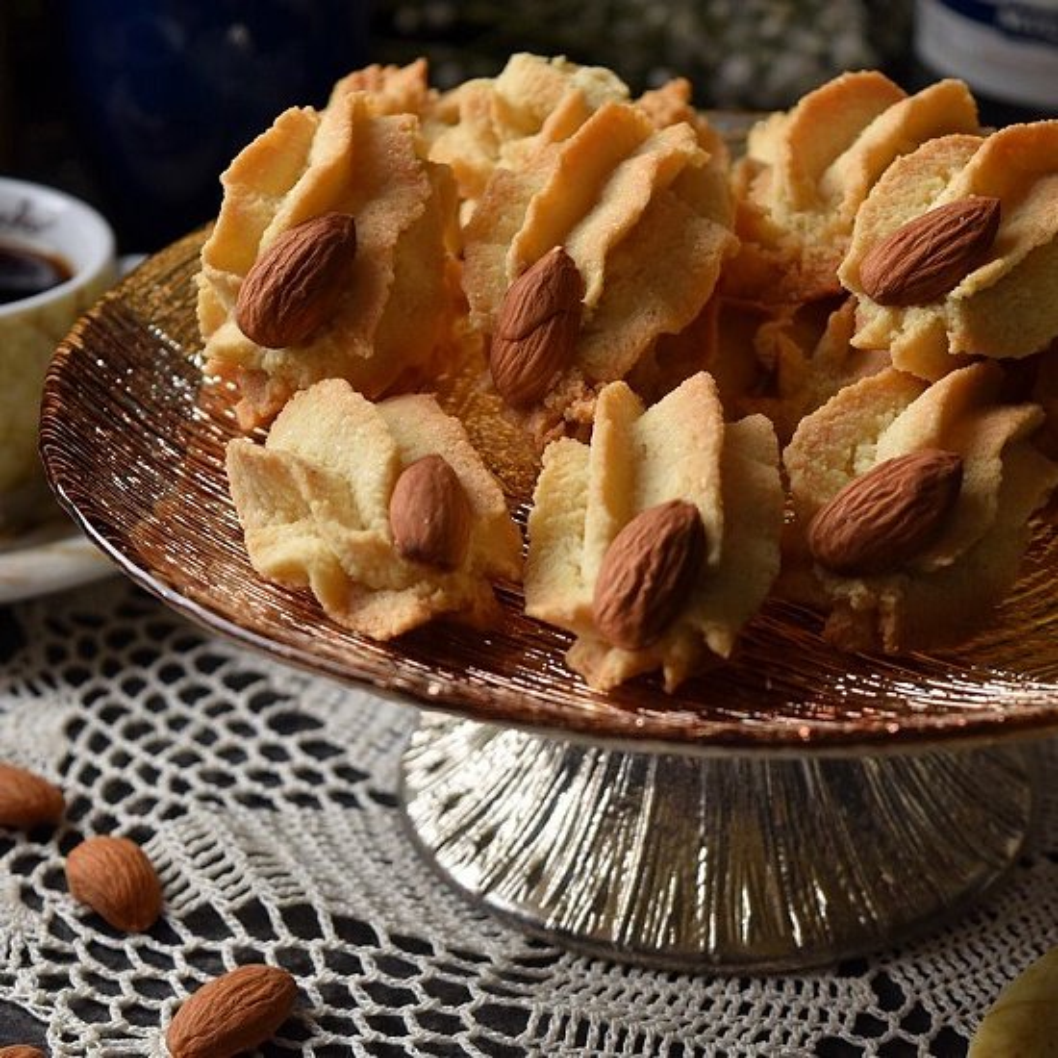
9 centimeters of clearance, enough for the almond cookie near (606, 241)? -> Yes.
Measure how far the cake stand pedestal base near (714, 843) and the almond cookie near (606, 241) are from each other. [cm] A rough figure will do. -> It's about 11 centimeters.
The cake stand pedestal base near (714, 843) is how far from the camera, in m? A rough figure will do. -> That's 0.44 meters.
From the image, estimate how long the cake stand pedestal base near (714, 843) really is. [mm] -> around 97 millimeters
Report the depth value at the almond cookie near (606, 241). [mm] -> Looks like 394 millimeters.
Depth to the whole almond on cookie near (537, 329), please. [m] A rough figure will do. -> I'd estimate 0.39 meters.
